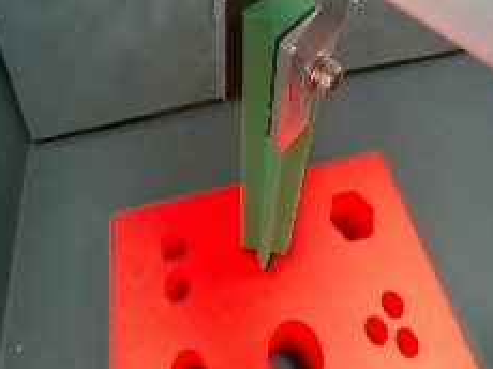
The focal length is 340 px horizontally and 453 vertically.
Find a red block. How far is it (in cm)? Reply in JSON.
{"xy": [356, 297], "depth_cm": 23.2}
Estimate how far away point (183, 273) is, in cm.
24.3
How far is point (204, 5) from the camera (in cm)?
36.2
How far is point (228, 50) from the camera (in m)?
0.131
